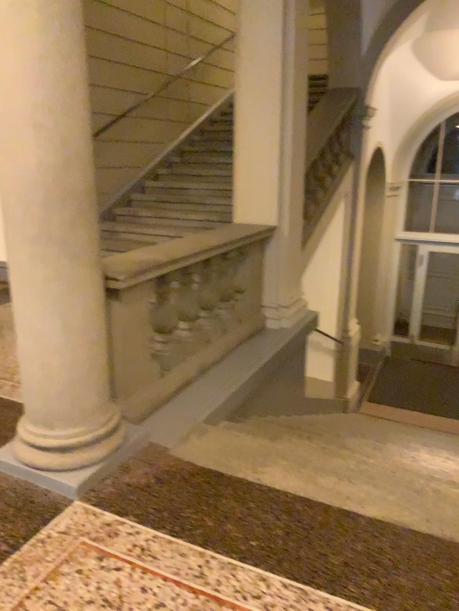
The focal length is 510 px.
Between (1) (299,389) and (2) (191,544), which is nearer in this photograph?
(2) (191,544)

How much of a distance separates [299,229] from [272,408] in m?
1.58

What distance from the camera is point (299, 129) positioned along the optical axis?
414 cm

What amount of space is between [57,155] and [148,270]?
0.95 metres

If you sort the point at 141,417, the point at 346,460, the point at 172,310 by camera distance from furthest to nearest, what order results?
1. the point at 172,310
2. the point at 141,417
3. the point at 346,460

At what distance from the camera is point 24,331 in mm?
2203

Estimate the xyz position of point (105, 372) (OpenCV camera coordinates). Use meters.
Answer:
(-0.63, 0.37, 2.61)

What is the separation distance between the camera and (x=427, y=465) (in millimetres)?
2826

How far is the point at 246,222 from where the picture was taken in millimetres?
4312

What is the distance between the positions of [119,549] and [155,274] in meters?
1.46

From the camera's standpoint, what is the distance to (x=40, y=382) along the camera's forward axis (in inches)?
89.3

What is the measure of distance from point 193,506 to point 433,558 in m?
0.94

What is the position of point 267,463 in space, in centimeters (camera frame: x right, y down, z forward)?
(19, 78, 244)

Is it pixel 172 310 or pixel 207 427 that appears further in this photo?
pixel 172 310

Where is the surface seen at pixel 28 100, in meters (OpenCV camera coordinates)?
(-0.76, -0.75, 1.95)

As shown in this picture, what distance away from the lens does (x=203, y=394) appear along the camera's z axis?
321 cm

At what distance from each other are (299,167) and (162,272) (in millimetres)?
1828

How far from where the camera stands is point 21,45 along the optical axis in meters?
1.90

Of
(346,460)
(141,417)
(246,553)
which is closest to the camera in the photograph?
(246,553)

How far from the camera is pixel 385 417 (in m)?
4.75

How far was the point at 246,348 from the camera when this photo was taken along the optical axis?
397 centimetres

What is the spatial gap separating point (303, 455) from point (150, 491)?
78 centimetres

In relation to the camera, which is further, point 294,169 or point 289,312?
point 289,312
